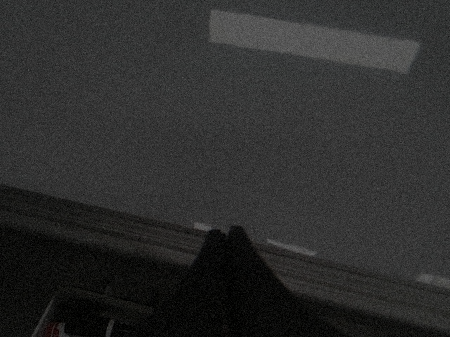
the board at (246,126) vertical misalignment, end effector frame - 24 mm up
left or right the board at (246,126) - right
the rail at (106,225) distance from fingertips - 88 mm
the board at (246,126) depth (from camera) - 184 mm
